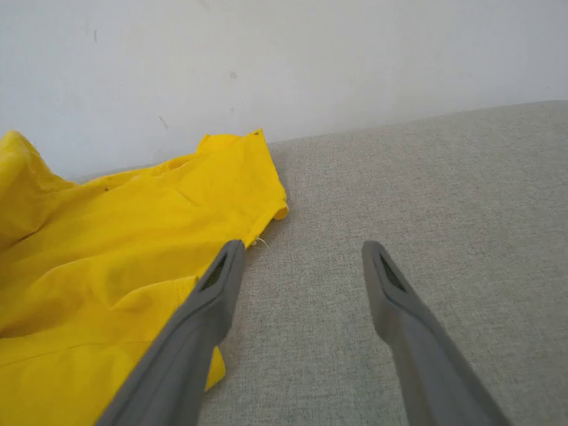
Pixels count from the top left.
Say the depth of point <320, 359>. Tell me briefly. Answer: Looks like 15.5 cm.
Need depth of point <527, 36> from the camera. Tell me briefly. Answer: Somewhere near 33.9 cm.
i need the depth for point <71, 232>
Tell me briefly. Answer: 26.3 cm, roughly.
How far does point <386, 362> lie from the point of view of this shot? Answer in a sentence. Answer: It's roughly 14.7 cm from the lens.
How far away does point <346, 20> sit from the point where this was shot? Tell me briefly. Answer: Somewhere near 34.5 cm.
Does point <513, 279> lie beyond 30 cm of the camera? Write 1 for yes and 0 for no. Answer: 0
I want to know how far point <326, 294> is from the camera. Answer in a sentence. Answer: Its depth is about 18.0 cm.
